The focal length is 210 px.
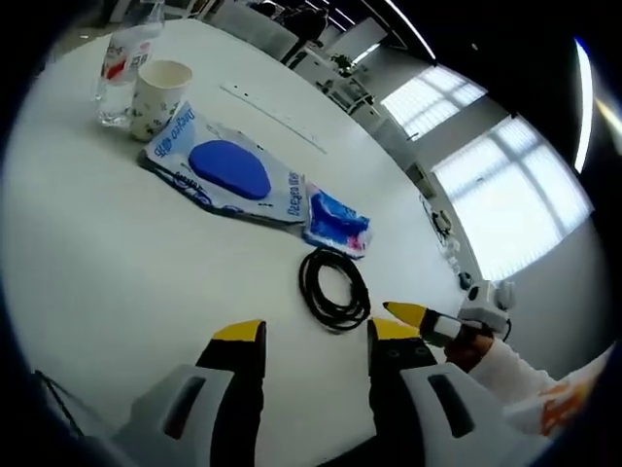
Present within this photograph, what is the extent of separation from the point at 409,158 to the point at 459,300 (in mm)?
1149

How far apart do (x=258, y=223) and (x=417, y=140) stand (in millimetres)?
3279

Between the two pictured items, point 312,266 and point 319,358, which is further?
point 312,266

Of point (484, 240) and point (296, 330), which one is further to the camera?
point (484, 240)

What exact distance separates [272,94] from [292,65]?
2.724 meters

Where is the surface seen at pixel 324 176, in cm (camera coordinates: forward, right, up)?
(39.6, 1.3, 10.9)

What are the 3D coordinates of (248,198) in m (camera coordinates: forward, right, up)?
(0.226, -0.080, 0.038)

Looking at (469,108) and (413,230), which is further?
(469,108)

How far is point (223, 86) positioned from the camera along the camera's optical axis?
0.999 feet

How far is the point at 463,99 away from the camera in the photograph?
215.0 centimetres

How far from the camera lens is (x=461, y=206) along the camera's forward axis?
2005 millimetres

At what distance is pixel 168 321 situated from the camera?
11.7 centimetres

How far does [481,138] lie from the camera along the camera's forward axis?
1.884m

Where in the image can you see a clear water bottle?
(122,59)

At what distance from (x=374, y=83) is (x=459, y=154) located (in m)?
3.052

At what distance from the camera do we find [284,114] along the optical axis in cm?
41.6

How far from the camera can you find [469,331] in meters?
0.181

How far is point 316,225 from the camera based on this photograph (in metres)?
0.288
